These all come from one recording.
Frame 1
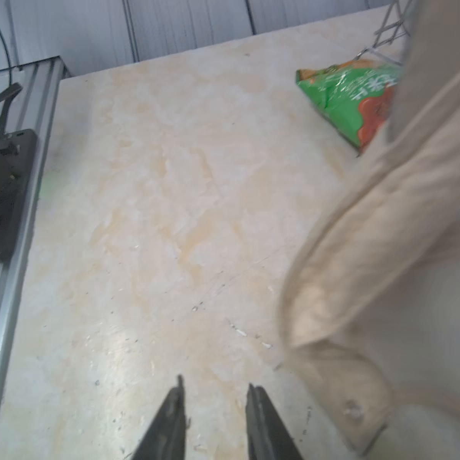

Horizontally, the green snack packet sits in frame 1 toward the right.
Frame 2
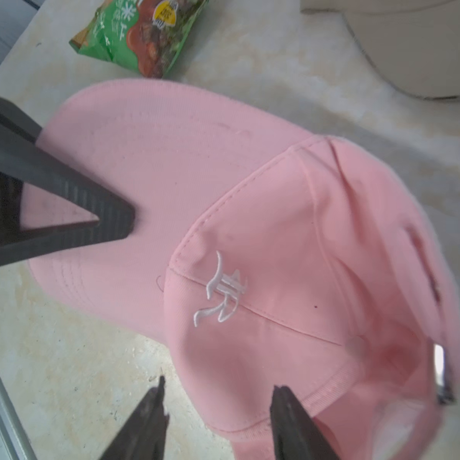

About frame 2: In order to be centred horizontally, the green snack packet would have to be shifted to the right.
